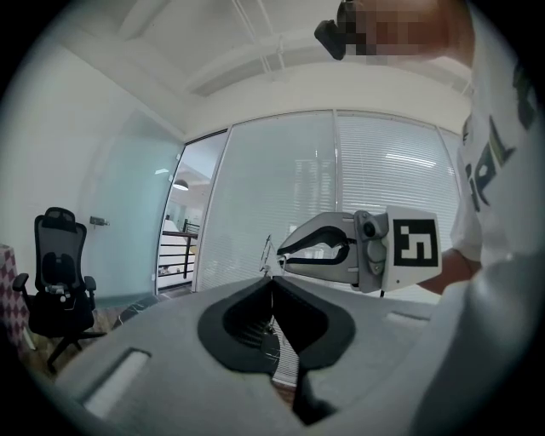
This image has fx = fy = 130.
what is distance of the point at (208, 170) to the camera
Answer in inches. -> 71.1 inches
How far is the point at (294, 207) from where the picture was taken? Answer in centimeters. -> 89.3 centimeters
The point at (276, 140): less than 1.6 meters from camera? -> Yes
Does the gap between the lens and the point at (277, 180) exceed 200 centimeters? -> No
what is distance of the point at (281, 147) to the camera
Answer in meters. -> 1.015 meters
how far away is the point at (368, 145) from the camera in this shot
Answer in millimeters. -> 780 millimeters
